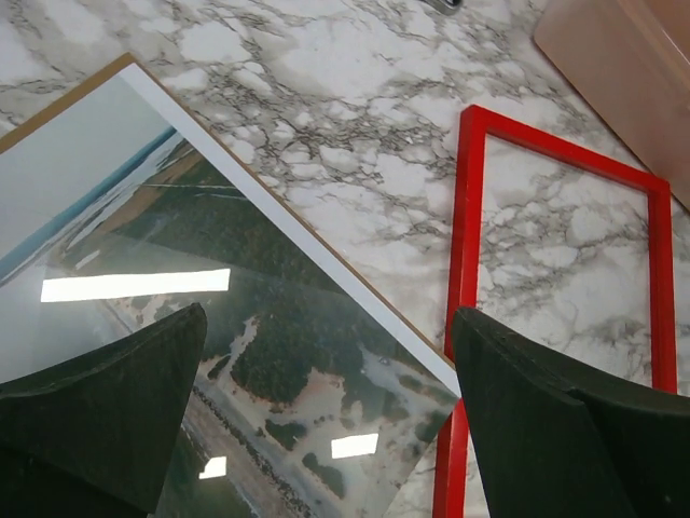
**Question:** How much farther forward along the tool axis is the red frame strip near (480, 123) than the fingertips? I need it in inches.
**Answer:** 12.5 in

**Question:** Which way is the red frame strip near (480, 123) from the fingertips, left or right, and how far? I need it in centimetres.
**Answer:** Right by 14.7 cm

